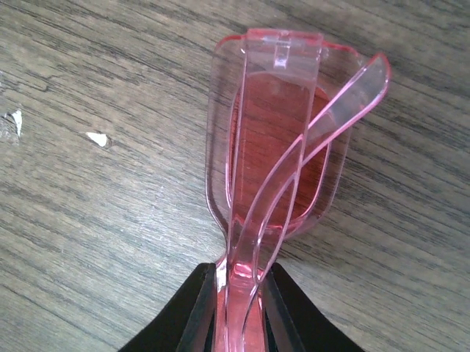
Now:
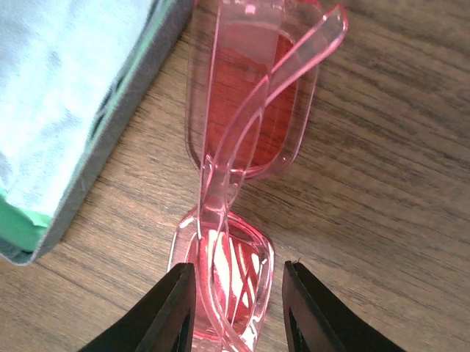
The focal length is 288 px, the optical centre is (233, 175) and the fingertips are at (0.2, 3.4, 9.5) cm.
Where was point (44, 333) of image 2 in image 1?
out of view
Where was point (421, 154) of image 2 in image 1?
[445, 213]
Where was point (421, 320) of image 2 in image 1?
out of view
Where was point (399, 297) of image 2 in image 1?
out of view
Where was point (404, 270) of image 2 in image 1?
[421, 332]
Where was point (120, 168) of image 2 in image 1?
[118, 212]
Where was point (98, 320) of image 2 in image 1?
out of view
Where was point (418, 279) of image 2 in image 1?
[436, 342]
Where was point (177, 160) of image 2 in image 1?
[178, 207]
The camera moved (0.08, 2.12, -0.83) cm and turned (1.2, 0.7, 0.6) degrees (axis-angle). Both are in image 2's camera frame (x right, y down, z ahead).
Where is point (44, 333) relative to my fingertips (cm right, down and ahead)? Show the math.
Match in image 1: out of view, so can't triangulate
Depth by eye ~ 15.4 cm
Right of the camera ~ -10.3 cm
Down from the camera ~ 8.6 cm
Offset = (right, down, depth) - fingertips = (-10.3, 8.6, 15.4) - (0.2, 3.4, 9.5) = (-10.5, 5.2, 5.9) cm
Is that point where the fingertips would close? no
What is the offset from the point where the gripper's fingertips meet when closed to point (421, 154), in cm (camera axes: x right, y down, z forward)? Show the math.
Match in image 1: (445, 213)
Lens distortion: small
Corrected for the turn = (445, 213) rotated by (-1.2, -0.7, -0.6) degrees = (441, 217)
Shift in y = 217 - 154 = 63 px
Pixels from centre = 217 - 175 = 42 px
Depth = (focal length * move down - pixels from centre * move ahead) / shift = (288 * 2.12 - 42 * (-0.83)) / 63 = (610.56 - (-34.86)) / 63 = 645.42 / 63 = 10.2 cm
Right of the camera = (x - centre x) * depth / focal length = (421 - 233) * 10.2 / 288 = 6.7 cm
Down from the camera = (y - centre y) * depth / focal length = (154 - 175) * 10.2 / 288 = -0.7 cm
Offset = (right, down, depth) - fingertips = (6.7, -0.7, 10.2) - (0.2, 3.4, 9.5) = (6.5, -4.1, 0.7) cm
Is that point where the fingertips would close? no
